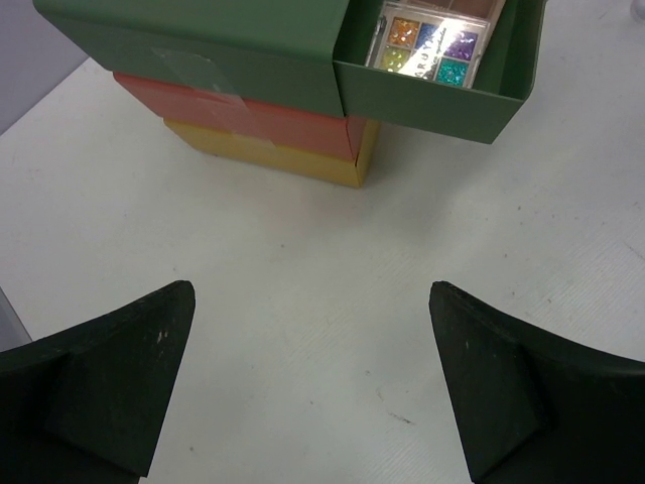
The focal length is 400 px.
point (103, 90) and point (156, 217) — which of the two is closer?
point (156, 217)

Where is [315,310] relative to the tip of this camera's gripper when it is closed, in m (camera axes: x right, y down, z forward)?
(-0.004, 0.047, 0.249)

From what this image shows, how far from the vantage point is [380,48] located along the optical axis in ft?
0.858

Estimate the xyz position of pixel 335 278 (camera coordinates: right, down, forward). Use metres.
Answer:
(0.010, 0.032, 0.402)

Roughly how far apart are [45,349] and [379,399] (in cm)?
33.2

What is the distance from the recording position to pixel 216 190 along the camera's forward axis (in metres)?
0.441

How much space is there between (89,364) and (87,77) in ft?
1.772

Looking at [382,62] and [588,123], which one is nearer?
[382,62]

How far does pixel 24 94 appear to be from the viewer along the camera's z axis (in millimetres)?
482

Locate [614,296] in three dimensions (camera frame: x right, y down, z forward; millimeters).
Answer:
(265, 45, 357)

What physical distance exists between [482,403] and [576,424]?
0.132 feet

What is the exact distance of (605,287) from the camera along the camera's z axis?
0.360 m

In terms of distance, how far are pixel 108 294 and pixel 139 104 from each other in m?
0.233

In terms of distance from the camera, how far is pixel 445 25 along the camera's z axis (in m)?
0.252

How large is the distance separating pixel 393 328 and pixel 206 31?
0.953 ft

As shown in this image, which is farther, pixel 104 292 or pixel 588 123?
pixel 104 292

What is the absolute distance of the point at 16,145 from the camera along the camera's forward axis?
1.619 ft

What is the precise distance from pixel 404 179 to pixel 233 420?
299 mm

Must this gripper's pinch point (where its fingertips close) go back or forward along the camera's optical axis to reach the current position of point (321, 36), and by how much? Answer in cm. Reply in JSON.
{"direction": "forward", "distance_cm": 6.0}

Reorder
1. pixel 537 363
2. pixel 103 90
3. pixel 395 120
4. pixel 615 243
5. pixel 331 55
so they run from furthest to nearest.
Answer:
pixel 103 90 → pixel 615 243 → pixel 395 120 → pixel 331 55 → pixel 537 363

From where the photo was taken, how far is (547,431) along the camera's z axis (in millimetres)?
69

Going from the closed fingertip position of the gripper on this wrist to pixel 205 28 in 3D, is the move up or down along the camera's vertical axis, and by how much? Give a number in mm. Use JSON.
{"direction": "up", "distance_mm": 142}

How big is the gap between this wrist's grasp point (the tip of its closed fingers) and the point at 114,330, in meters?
0.070

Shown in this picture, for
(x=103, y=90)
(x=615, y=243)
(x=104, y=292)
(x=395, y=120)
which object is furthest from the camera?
(x=103, y=90)

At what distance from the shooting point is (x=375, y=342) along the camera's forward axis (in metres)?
0.383

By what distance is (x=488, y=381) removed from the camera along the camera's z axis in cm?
9.6

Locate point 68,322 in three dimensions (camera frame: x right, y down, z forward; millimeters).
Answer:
(-290, 84, 438)
